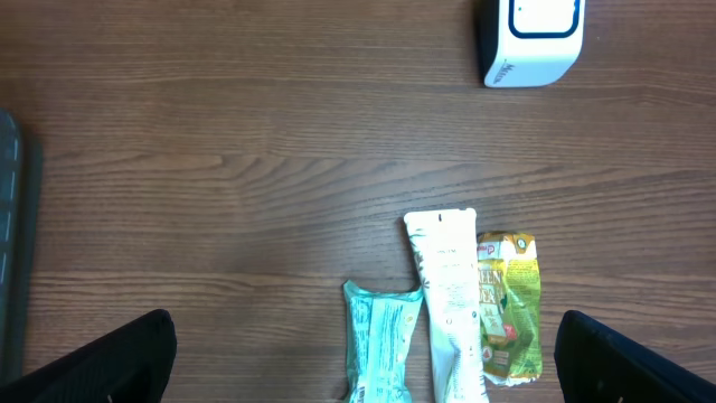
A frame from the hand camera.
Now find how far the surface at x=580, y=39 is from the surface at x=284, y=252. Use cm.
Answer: 36.8 centimetres
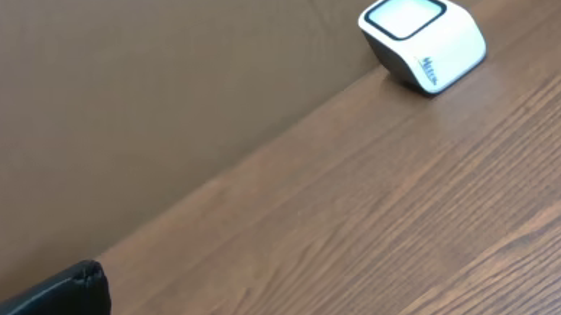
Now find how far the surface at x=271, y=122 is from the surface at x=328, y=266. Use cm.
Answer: 31.1 centimetres
